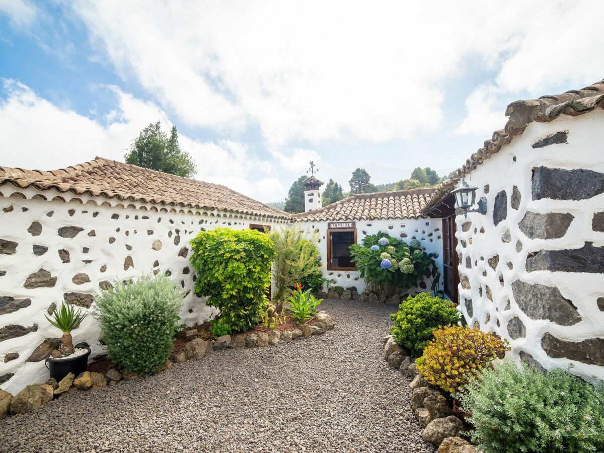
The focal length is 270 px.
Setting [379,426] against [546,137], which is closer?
[546,137]

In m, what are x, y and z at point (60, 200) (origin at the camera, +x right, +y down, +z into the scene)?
(-3.38, -0.37, 3.76)

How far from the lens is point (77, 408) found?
10.2 feet

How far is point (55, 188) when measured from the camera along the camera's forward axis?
3570 mm

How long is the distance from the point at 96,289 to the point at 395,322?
4.69 m

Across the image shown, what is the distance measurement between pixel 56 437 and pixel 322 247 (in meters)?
7.65

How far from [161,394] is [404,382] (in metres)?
3.11

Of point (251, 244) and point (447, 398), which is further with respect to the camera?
point (251, 244)

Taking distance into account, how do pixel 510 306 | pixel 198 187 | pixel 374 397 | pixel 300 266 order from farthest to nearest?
1. pixel 198 187
2. pixel 300 266
3. pixel 374 397
4. pixel 510 306

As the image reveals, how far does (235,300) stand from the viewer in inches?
200

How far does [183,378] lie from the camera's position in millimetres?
3775

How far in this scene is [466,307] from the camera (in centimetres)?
417

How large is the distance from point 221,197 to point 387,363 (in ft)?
21.1

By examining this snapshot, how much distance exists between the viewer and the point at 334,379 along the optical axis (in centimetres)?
371

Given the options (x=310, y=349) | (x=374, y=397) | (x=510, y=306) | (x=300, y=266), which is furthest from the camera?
(x=300, y=266)

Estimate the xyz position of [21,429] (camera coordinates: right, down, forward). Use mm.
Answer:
(-2926, 2112, 2799)

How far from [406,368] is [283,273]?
3038 mm

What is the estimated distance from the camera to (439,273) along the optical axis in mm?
7699

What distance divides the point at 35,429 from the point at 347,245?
13.6m

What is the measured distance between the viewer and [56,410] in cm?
307

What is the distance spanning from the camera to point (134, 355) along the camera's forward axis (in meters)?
3.69

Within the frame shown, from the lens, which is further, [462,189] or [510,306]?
[462,189]

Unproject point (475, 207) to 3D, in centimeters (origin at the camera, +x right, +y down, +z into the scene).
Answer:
(240, -26, 372)
